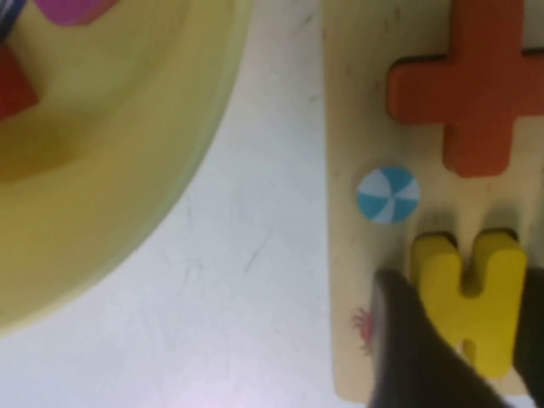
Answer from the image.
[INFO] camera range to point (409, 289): 101 mm
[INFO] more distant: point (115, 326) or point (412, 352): point (115, 326)
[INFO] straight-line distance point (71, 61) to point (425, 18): 71 mm
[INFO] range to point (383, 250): 120 mm
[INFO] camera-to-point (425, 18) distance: 102 mm
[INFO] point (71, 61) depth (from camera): 105 mm
